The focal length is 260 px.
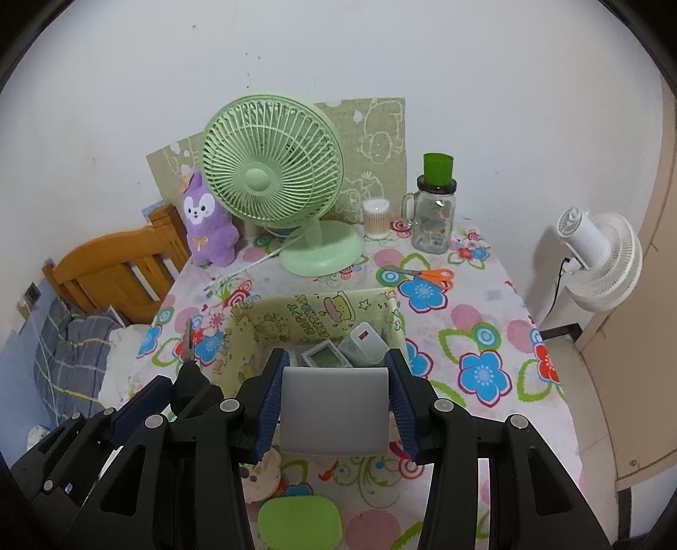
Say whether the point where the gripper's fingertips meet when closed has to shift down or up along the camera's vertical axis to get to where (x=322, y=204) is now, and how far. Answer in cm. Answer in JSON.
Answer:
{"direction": "up", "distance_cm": 15.8}

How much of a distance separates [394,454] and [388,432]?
0.671ft

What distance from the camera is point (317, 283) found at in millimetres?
463

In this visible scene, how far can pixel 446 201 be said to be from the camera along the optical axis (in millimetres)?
400

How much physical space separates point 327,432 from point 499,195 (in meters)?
0.665

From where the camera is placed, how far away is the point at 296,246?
51.4 cm

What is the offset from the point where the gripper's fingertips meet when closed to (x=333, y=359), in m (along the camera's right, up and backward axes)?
(-0.005, -0.050, -0.186)

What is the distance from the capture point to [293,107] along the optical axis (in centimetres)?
24.9

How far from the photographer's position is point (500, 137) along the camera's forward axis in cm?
42.5

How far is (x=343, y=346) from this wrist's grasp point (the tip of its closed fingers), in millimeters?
183

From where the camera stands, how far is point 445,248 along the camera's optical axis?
1.523 feet

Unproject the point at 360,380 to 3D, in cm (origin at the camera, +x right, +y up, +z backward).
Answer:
(1.0, -3.7, -10.1)

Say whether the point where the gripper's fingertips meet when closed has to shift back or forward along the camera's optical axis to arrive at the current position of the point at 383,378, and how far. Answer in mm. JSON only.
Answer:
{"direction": "back", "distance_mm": 29}

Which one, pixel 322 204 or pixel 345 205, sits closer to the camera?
pixel 322 204

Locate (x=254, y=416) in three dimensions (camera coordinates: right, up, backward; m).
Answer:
(-0.026, -0.039, -0.072)

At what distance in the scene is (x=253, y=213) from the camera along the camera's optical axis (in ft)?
1.192

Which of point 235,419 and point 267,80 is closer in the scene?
point 235,419

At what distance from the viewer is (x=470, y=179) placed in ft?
1.668

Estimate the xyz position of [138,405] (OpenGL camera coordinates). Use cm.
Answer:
(-10.6, -6.2, -9.9)

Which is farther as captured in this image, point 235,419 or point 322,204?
point 322,204

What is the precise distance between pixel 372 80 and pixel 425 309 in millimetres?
433

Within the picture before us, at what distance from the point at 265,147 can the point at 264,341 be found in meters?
0.257

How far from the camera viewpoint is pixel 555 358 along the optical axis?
0.933 meters

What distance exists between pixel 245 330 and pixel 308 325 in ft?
0.266

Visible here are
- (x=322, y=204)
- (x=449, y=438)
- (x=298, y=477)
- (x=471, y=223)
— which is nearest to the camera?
(x=449, y=438)

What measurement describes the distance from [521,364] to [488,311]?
104mm

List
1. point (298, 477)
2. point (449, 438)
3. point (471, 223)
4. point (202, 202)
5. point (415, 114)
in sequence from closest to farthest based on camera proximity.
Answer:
point (449, 438) < point (298, 477) < point (415, 114) < point (202, 202) < point (471, 223)
